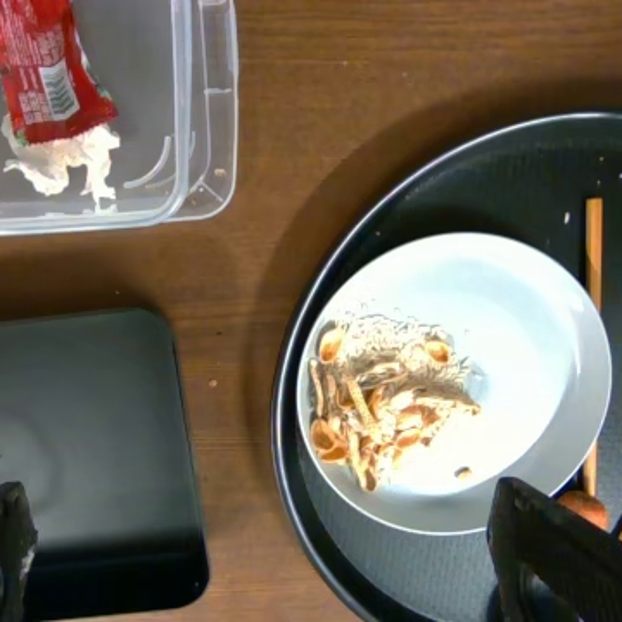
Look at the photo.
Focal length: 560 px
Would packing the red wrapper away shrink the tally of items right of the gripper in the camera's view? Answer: no
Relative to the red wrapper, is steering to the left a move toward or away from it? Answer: toward
